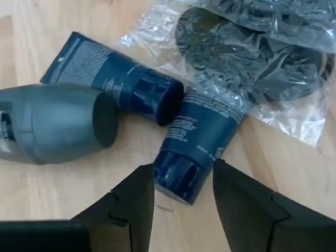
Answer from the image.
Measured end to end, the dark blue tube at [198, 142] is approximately 57 millimetres.
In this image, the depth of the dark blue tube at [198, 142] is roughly 123 millimetres.
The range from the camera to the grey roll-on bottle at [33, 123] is 122 millimetres.
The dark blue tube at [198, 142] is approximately 30 millimetres in width.
